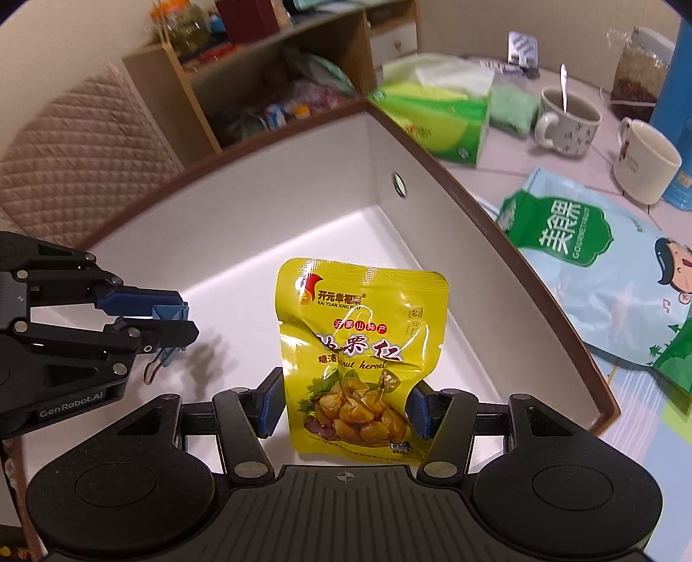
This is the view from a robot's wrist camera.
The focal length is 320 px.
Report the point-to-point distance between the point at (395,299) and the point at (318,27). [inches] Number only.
43.5
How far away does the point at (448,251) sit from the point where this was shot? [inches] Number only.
7.8
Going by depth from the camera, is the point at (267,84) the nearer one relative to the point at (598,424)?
Nope.
